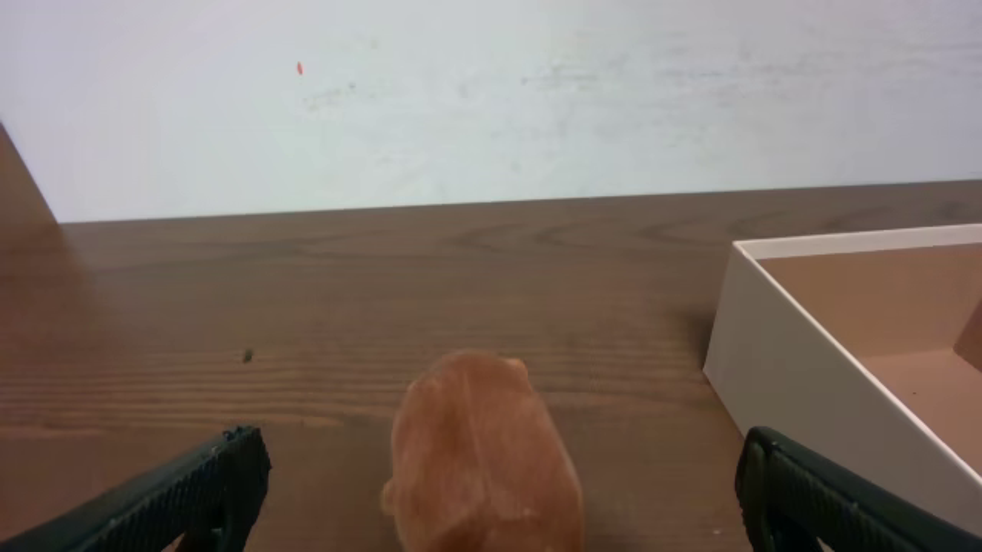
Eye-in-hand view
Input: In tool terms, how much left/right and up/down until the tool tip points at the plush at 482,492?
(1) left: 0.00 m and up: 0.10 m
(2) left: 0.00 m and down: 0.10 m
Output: 2
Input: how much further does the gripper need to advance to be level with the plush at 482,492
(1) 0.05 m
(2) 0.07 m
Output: 2
